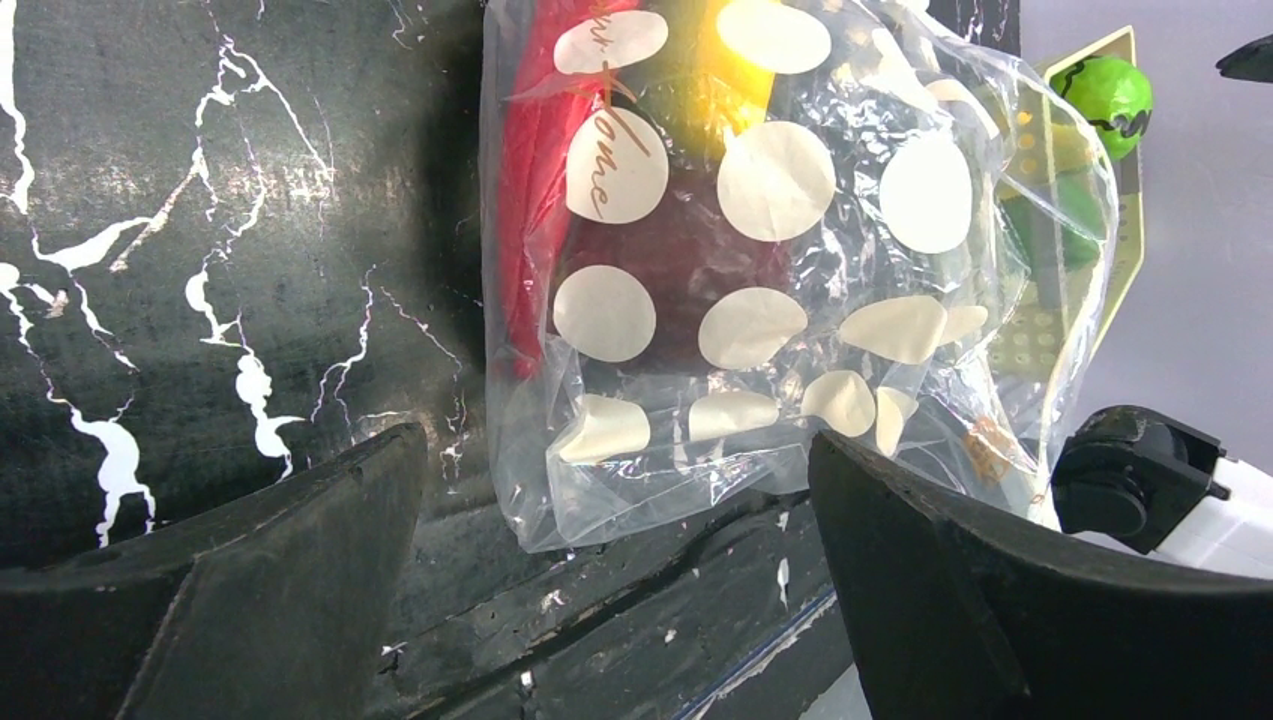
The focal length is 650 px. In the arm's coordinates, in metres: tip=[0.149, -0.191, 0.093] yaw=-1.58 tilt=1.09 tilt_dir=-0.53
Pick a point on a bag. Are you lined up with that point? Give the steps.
Bag: at (802, 201)
Spot straight below the gripper: (514, 430)
Offset right in the image ≈ 0.043 m
Offset up in the image ≈ 0.059 m
Image right, in the arm's axes = (cos(yaw), sin(yaw)) = (cos(-1.58), sin(-1.58)) = (-0.009, -1.000)
Image up, in the arm's axes = (-sin(yaw), cos(yaw)) = (1.000, -0.009)
Move = offset right × image right + offset up × image up = 0.043 × (-0.009, -1.000) + 0.059 × (1.000, -0.009) = (0.059, -0.044) m
Goal = tip + move = (0.149, -0.191) + (0.059, -0.044) = (0.208, -0.235) m
Distance to move = √(0.059² + (-0.044)²) = 0.074 m
Lined up (within 0.02 m)? 0.074 ≥ 0.02, so no
